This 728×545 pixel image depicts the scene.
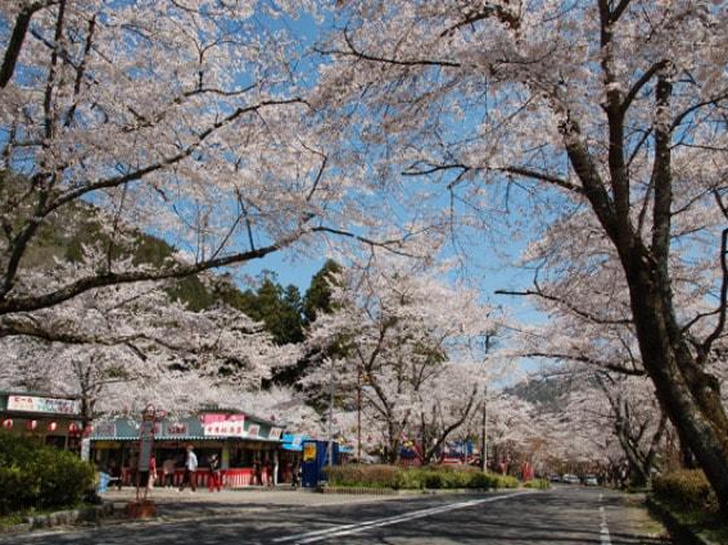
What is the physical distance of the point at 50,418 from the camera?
16179 millimetres

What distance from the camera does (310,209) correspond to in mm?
11278

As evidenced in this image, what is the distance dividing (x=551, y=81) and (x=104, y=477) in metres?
22.7

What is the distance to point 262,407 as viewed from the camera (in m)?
41.0

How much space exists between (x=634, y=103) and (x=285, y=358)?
19138 millimetres

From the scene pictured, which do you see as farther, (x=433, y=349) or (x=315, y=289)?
(x=315, y=289)

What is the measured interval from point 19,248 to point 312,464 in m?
20.4

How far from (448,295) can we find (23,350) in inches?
734

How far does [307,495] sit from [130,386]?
7.55 metres

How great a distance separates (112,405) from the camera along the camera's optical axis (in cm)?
2360

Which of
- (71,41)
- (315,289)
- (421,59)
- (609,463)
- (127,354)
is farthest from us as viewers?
(609,463)

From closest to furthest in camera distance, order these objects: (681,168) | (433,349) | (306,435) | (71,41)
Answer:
(71,41), (681,168), (433,349), (306,435)

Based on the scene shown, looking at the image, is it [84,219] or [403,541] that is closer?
[403,541]

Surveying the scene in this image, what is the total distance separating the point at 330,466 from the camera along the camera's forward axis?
87.3 feet

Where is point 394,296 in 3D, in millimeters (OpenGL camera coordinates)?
(1379, -1094, -28989)

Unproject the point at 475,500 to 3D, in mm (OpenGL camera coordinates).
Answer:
(3684, -7541, -21355)

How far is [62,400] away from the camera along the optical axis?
16352 millimetres

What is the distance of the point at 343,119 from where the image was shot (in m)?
8.37

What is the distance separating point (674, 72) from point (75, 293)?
8.70 meters

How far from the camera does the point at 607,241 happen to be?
541 inches

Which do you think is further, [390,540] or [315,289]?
[315,289]

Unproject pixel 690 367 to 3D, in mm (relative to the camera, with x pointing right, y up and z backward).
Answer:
(4501, -1312, -8943)

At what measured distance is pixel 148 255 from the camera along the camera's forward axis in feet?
133
